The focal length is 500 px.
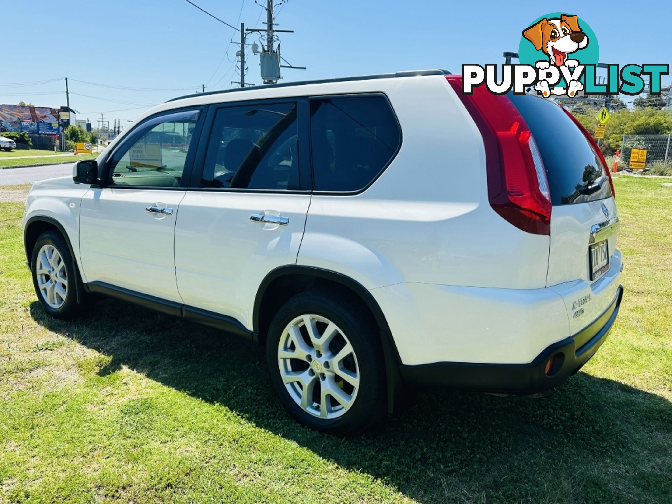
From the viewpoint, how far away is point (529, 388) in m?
2.29

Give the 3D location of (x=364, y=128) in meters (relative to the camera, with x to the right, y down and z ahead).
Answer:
(0.15, -0.66, 2.67)

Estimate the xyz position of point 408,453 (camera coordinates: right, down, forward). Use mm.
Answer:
(390, 1086, 2701)

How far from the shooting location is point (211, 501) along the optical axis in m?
2.36

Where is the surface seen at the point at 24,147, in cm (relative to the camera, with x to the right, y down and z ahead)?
(-3302, -1103, 5319)

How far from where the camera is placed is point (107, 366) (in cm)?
371

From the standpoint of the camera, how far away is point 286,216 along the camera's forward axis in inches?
112

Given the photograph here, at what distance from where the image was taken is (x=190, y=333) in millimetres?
4332

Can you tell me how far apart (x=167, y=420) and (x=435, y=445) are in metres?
1.57

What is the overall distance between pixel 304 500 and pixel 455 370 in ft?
3.10

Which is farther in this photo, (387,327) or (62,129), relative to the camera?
(62,129)

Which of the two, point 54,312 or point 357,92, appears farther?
point 54,312

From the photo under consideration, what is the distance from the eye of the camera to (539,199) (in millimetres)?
2203

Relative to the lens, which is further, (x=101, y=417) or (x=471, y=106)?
(x=101, y=417)

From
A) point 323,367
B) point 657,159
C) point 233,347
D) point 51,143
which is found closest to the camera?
point 323,367

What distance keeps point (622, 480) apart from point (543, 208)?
1463 mm

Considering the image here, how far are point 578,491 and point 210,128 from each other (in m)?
3.01

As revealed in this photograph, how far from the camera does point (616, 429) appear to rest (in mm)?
2957

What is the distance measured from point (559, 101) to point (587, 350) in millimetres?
2191

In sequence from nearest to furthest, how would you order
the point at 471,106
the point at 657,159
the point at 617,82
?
the point at 471,106, the point at 617,82, the point at 657,159

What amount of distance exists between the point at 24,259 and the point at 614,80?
745cm

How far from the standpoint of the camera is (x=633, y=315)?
477 centimetres

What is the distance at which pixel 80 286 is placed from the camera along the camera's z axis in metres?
4.34
